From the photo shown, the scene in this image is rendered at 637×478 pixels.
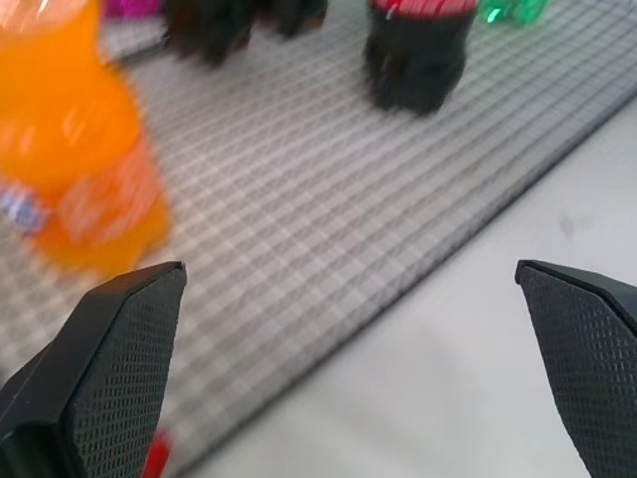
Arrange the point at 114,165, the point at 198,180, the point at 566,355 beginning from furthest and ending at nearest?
the point at 198,180, the point at 114,165, the point at 566,355

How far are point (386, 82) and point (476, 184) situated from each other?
0.077 meters

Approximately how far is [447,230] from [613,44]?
0.739 feet

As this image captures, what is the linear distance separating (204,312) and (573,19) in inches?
13.77

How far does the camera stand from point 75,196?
178mm

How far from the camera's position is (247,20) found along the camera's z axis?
0.329m

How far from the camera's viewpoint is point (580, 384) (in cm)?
8.2

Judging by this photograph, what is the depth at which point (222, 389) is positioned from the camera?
0.193 m

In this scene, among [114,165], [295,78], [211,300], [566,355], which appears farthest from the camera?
[295,78]

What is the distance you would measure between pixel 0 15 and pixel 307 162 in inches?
6.30

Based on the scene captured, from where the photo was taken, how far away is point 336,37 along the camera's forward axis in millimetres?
359

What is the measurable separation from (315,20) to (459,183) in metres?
0.175

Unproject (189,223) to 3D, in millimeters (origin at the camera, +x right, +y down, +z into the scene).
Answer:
(-64, -8, 245)

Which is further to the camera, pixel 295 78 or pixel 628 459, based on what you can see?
pixel 295 78

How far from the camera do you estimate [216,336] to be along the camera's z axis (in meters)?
0.208

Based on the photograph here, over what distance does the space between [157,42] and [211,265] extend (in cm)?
20.3

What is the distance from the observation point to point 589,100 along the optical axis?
30.8 cm

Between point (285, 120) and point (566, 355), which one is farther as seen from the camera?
point (285, 120)

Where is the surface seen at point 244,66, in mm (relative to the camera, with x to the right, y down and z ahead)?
(-50, -117, 333)

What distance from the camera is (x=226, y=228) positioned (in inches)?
9.57

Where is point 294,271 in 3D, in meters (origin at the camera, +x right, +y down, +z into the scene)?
(-0.011, 0.015, 0.228)

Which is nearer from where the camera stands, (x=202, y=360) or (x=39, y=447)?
(x=39, y=447)

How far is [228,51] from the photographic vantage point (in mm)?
329
